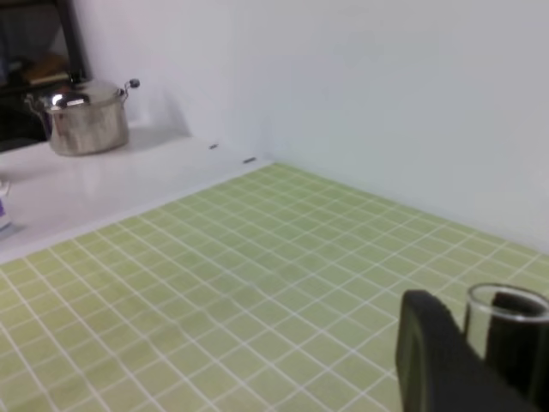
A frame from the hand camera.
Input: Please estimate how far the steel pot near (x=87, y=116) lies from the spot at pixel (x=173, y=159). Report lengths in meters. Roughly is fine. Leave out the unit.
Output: 0.24
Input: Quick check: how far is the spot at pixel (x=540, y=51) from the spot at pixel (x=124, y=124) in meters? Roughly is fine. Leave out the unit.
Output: 0.98
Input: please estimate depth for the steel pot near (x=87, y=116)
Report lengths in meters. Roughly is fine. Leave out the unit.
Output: 1.24
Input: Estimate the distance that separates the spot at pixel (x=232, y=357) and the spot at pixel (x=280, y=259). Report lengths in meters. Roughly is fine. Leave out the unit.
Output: 0.21
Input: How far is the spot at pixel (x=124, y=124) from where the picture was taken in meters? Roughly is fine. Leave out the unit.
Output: 1.34
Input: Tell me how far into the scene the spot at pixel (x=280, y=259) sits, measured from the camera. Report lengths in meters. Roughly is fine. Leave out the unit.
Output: 0.75
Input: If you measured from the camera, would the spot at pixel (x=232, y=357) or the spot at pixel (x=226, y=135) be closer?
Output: spot at pixel (x=232, y=357)
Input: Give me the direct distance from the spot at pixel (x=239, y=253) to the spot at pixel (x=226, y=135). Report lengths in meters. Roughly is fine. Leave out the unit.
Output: 0.52
